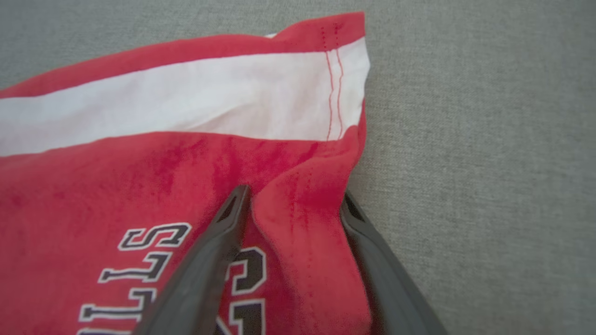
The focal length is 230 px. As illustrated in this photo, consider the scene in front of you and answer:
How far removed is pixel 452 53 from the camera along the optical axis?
4.33 inches

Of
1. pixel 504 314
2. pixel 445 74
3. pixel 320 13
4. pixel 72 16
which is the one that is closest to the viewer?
pixel 504 314

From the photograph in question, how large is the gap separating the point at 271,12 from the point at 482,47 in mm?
115

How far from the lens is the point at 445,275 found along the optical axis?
8.6 centimetres

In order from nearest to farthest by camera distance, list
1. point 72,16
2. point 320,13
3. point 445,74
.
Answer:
point 445,74 → point 320,13 → point 72,16

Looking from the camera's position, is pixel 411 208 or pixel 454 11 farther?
pixel 454 11

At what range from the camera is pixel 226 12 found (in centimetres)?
13.5

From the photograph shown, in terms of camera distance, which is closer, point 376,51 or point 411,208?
point 411,208

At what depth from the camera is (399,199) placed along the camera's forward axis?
9.4 centimetres

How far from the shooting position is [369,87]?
0.109 m

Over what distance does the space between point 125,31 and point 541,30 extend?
242 mm

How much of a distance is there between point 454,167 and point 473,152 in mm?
11

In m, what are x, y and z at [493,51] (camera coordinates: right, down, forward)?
(0.097, -0.067, 0.108)

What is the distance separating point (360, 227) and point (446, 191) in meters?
0.043

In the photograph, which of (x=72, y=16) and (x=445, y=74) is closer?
(x=445, y=74)

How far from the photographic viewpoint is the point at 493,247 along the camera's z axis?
3.39 inches

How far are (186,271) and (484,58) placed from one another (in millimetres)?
158

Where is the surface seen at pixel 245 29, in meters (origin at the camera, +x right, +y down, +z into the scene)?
(-0.031, -0.090, 0.129)

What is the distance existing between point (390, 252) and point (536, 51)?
0.131 metres

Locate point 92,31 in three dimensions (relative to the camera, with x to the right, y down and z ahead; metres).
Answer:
(-0.140, -0.105, 0.146)

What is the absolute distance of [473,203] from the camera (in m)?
0.091

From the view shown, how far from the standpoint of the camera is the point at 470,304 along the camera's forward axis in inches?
3.27

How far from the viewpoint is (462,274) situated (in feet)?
0.280
